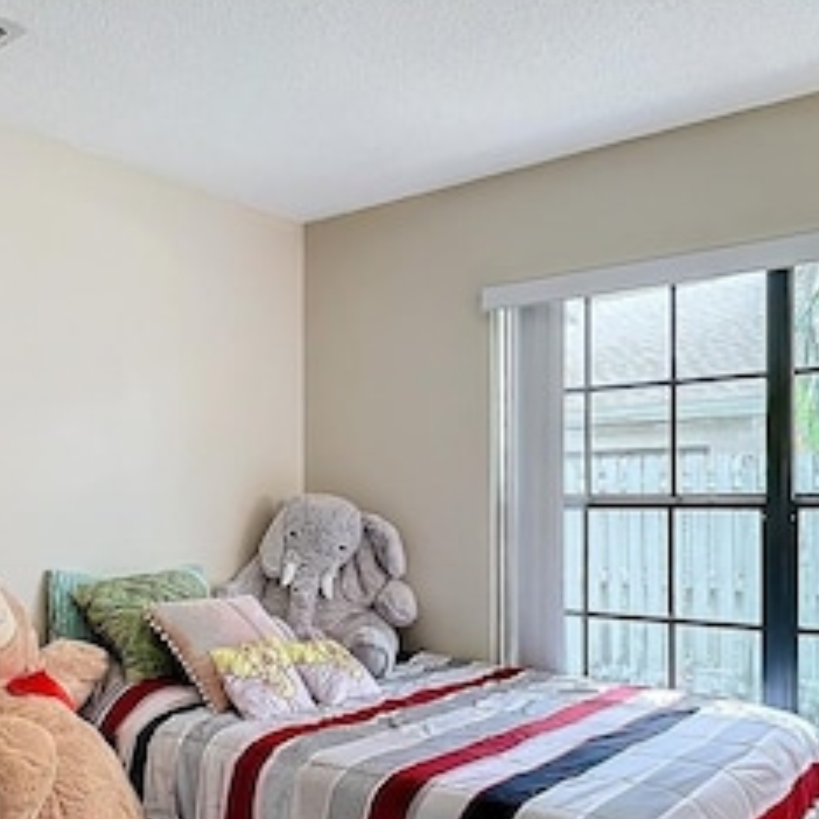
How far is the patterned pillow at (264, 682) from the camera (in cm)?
267.8
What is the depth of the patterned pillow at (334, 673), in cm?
287.3
